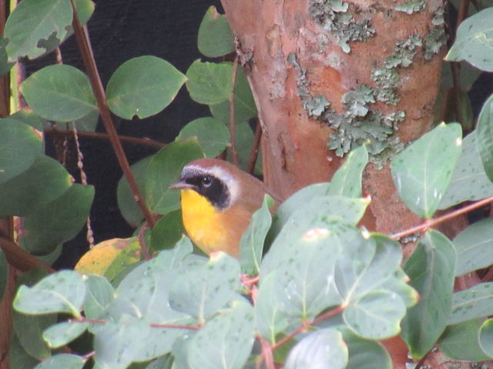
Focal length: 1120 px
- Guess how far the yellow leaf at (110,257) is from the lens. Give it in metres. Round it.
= 0.49
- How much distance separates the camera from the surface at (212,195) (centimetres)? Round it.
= 58
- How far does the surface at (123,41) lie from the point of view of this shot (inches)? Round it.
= 26
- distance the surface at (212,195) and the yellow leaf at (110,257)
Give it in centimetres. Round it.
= 10
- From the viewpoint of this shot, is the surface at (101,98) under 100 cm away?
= Yep.
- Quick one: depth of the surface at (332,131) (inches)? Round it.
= 18
